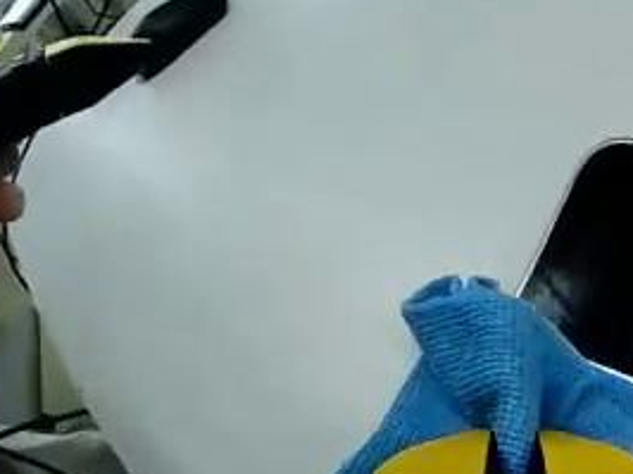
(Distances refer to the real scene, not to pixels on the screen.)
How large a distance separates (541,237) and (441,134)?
0.225 feet

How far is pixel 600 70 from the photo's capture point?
17.8cm

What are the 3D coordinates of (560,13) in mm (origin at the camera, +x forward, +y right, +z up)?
(208, 114, 112)

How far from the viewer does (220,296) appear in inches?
8.74

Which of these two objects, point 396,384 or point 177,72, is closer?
point 396,384

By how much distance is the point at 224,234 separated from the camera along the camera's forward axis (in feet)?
0.789

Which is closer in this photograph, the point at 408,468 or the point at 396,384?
the point at 408,468

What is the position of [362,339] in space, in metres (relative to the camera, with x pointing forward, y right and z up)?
(0.174, 0.015, -0.036)

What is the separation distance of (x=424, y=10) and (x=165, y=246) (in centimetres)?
19.2

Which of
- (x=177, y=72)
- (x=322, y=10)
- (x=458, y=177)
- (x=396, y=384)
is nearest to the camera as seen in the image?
(x=396, y=384)

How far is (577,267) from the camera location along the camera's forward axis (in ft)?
0.461

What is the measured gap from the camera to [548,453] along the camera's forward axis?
82 mm

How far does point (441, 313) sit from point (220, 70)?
27.5 centimetres

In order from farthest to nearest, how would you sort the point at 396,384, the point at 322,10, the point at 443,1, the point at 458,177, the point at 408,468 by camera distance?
the point at 322,10
the point at 443,1
the point at 458,177
the point at 396,384
the point at 408,468

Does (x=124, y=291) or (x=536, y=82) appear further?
(x=124, y=291)

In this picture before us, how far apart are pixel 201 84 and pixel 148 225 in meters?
0.115

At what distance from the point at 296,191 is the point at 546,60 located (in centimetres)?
12.8

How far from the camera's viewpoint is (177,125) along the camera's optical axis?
1.075ft

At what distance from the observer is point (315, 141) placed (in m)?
0.241

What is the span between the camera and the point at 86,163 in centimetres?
38.5

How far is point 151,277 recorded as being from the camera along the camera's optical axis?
0.257 m

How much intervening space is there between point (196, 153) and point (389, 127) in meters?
0.128

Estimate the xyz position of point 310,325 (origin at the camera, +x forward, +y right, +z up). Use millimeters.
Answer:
(189, -3, -33)
